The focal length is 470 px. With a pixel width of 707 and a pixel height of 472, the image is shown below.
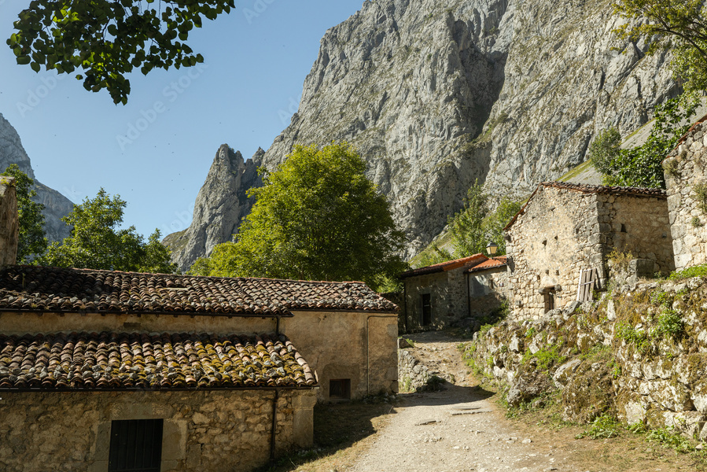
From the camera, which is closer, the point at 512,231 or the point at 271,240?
the point at 512,231

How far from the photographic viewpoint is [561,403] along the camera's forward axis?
33.9ft

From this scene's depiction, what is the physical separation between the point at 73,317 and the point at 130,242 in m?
21.3

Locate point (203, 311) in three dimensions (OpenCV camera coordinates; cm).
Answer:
(-400, 203, 1259)

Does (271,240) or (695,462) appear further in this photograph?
(271,240)

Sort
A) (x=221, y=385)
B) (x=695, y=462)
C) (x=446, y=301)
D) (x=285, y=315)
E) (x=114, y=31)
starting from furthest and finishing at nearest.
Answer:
(x=446, y=301), (x=285, y=315), (x=221, y=385), (x=695, y=462), (x=114, y=31)

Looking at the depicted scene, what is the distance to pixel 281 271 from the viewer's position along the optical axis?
86.3ft

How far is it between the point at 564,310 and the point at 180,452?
409 inches

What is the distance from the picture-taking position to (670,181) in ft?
40.4

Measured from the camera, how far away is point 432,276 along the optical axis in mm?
28209

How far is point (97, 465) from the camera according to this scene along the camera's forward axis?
996 cm

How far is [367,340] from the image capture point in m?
15.0

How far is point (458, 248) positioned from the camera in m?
49.2

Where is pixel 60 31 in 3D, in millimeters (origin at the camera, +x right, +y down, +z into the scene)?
(-3214, -2238, 5241)

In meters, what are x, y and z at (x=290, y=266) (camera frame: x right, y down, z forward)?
(-3.53, 1.71, 26.44)

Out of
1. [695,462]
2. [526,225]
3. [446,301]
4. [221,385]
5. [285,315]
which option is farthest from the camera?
[446,301]

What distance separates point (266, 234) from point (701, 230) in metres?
20.9

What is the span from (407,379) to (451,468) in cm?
1040

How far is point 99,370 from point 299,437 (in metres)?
4.65

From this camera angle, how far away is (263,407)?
36.1 feet

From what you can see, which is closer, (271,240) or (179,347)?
(179,347)

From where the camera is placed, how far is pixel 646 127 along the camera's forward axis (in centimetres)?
5980

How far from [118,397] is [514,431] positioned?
8675 mm
